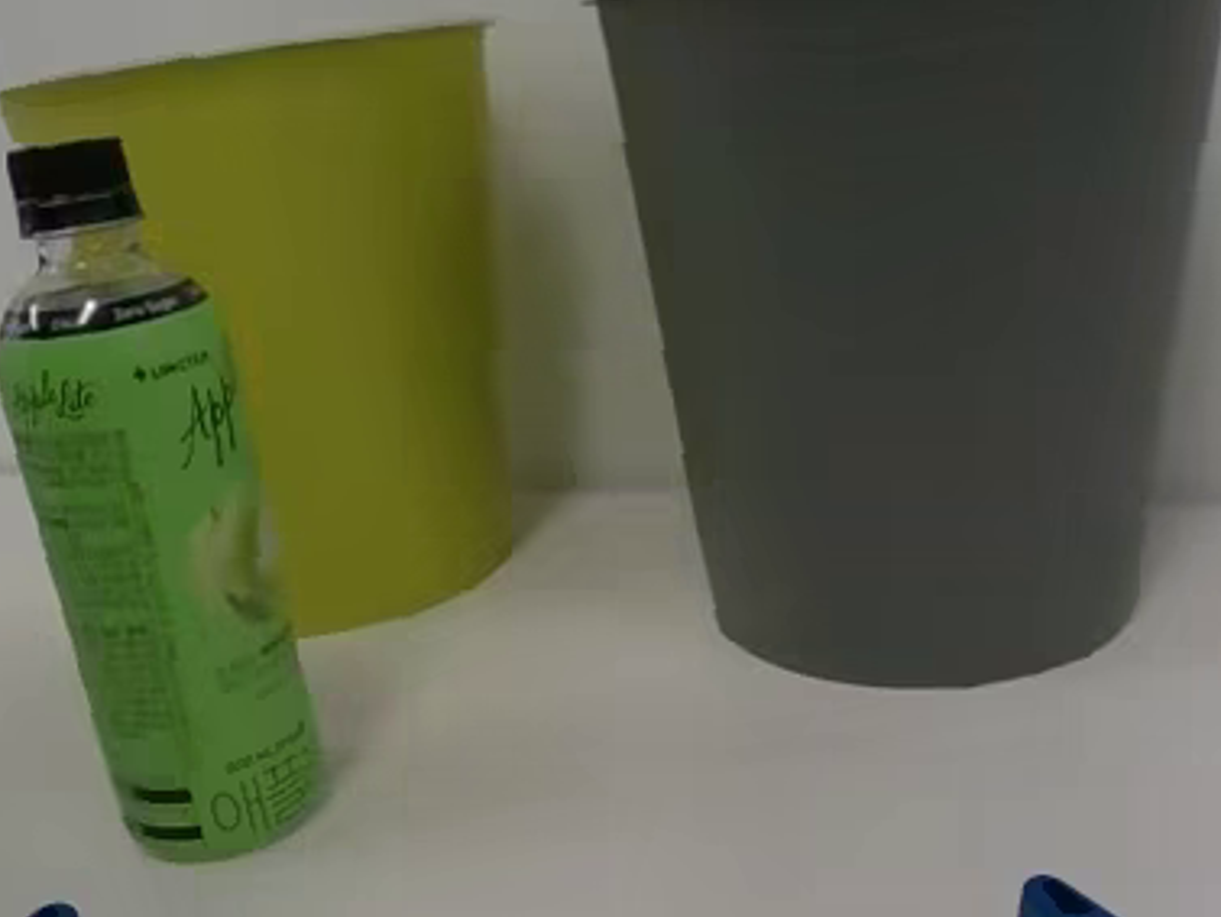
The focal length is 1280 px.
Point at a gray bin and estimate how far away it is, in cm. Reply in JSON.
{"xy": [927, 293], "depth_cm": 37.1}
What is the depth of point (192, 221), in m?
0.452
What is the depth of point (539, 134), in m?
0.596
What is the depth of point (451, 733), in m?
0.442
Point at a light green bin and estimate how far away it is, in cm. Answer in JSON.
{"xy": [325, 312], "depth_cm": 47.6}
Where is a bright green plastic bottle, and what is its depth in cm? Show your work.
Position in the image: (147, 516)
Endpoints: (58, 143), (236, 853)
Span in the image = √((236 - 58)² + (853 - 143)²) = 732 px
Physical span ≈ 20.5 cm
Distance = focal length · physical span / span in the image = 1280 · 20.5 / 732 = 35.8 cm
